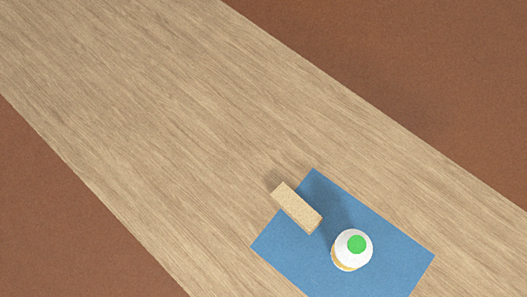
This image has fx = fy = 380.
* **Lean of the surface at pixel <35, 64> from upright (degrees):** 90
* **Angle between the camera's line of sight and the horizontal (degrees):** 68
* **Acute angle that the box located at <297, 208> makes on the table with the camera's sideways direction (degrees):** 45
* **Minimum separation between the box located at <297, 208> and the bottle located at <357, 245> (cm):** 4.6
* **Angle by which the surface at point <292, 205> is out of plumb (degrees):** 90
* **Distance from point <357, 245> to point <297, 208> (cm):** 16.5
